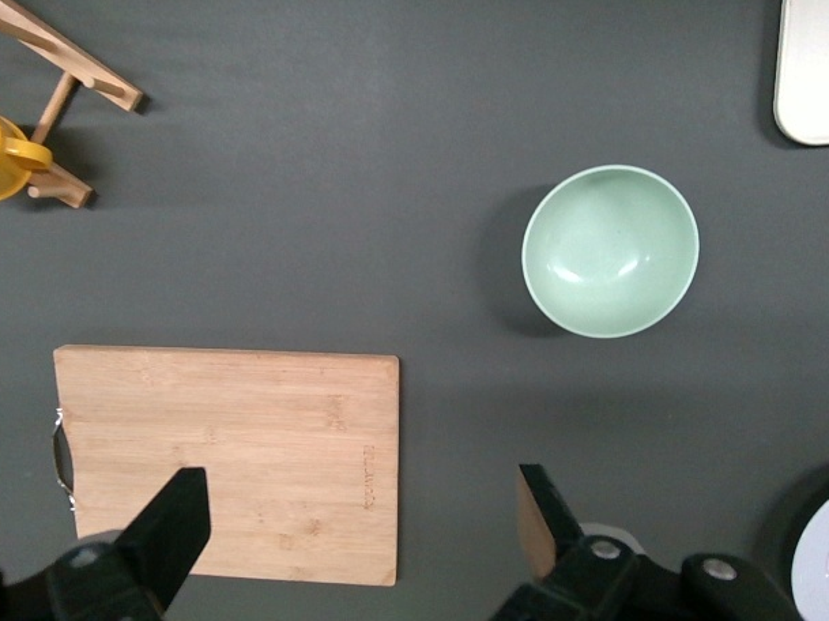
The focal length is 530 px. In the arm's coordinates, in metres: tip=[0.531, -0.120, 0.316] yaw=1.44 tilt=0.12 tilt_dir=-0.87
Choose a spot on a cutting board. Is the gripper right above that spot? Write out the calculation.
Cutting board: at (291, 433)
Spot straight below the gripper: (414, 306)
Offset right in the image ≈ -0.118 m
Offset up in the image ≈ -0.120 m
Image right, in the arm's axes = (cos(yaw), sin(yaw)) = (cos(1.44), sin(1.44)) = (0.130, 0.991)
Image up, in the arm's axes = (-sin(yaw), cos(yaw)) = (-0.991, 0.130)
Move = offset right × image right + offset up × image up = -0.118 × (0.130, 0.991) + (-0.120) × (-0.991, 0.130) = (0.104, -0.133) m
New position = tip + move = (0.531, -0.120) + (0.104, -0.133) = (0.635, -0.253) m
Distance to move = √(0.104² + (-0.133)²) = 0.169 m
Lined up (within 0.02 m)? 0.169 ≥ 0.02, so no
